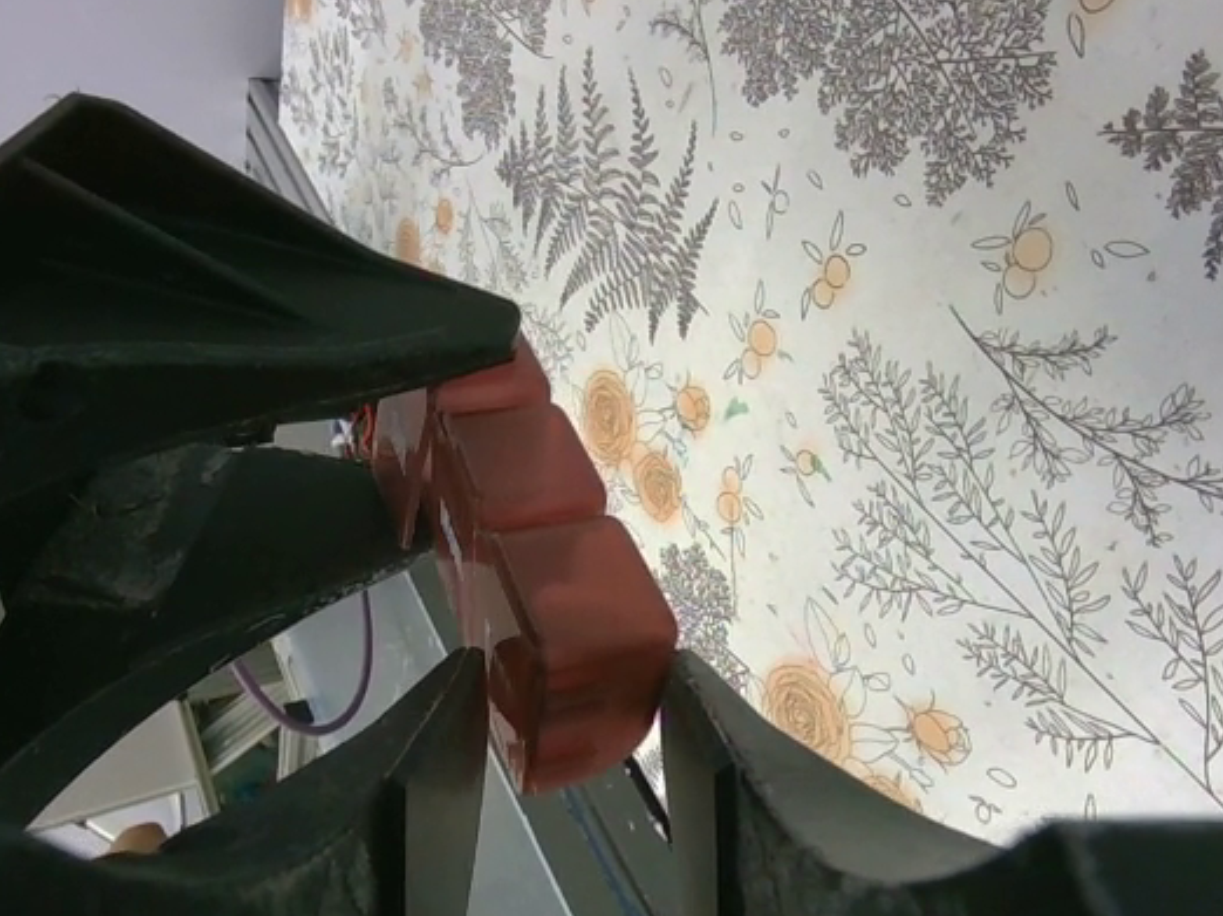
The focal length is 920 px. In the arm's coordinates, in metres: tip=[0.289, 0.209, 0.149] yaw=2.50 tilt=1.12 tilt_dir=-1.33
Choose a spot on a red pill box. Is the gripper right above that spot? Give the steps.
Red pill box: pixel (577, 619)
Going straight down, the gripper lands at: (1064, 549)
Gap right in the image ≈ 0.016 m (measured parallel to the ground, though from here the point appears left of the landing spot)
Gap up in the image ≈ 0.016 m (measured parallel to the ground, though from here the point appears below the landing spot)
Image right, in the arm's axes = (cos(yaw), sin(yaw)) = (cos(2.50), sin(2.50)) = (-0.801, 0.598)
Image up, in the arm's axes = (-sin(yaw), cos(yaw)) = (-0.598, -0.801)
Move = gap right × image right + gap up × image up = 0.016 × (-0.801, 0.598) + 0.016 × (-0.598, -0.801) = (-0.022, -0.003) m
Goal = tip + move = (0.289, 0.209) + (-0.022, -0.003) = (0.267, 0.206) m
Distance to move = √((-0.022)² + (-0.003)²) = 0.022 m
Lined up (within 0.02 m)? 0.022 ≥ 0.02, so no
